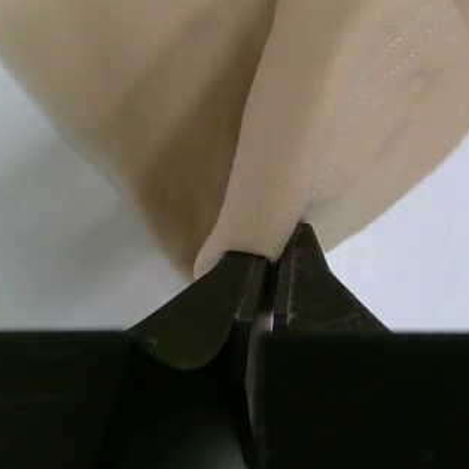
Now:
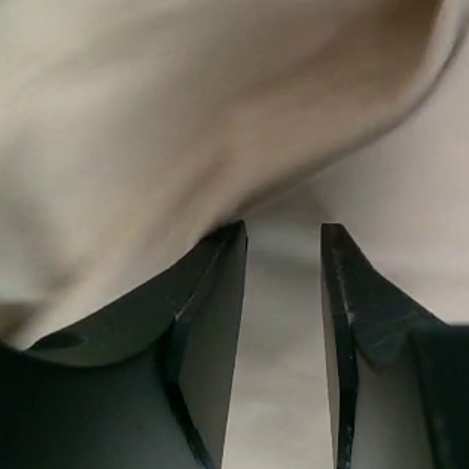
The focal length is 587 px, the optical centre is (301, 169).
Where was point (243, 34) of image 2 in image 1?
out of view
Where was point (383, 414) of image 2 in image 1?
on the gripper
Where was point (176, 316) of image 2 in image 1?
on the gripper
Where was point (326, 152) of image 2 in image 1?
out of view
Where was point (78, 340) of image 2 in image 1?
on the gripper
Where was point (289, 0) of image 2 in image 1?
out of view
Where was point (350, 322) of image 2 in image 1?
on the gripper
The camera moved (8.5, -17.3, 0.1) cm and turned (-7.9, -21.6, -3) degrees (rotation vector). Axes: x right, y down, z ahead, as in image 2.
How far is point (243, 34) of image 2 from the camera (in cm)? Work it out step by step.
Same point in image 1: out of view, so can't triangulate
Depth by eye ≈ 13.5 cm
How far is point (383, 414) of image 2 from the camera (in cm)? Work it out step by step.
Same point in image 1: it moves with the camera, so can't triangulate
Depth by eye ≈ 5.1 cm
